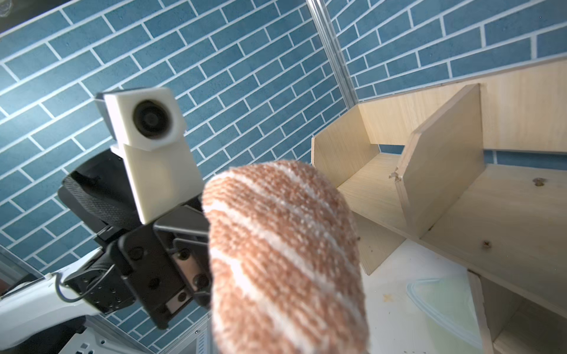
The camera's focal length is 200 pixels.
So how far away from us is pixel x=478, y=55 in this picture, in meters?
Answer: 0.374 meters
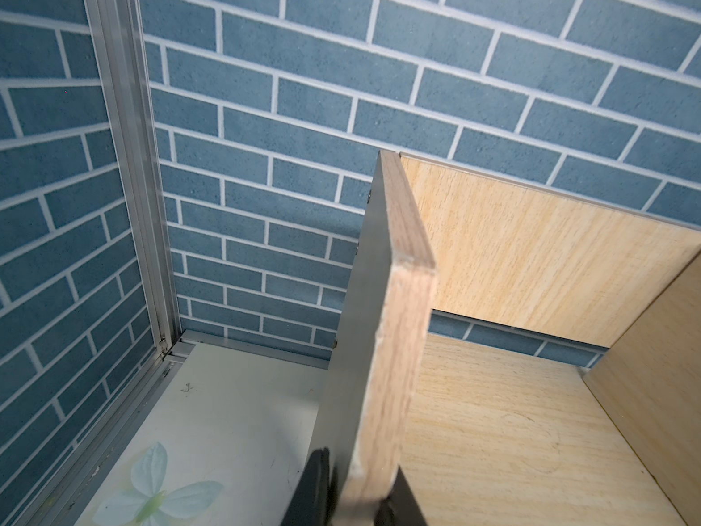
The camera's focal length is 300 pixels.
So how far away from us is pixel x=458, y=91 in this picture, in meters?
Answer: 0.337 meters
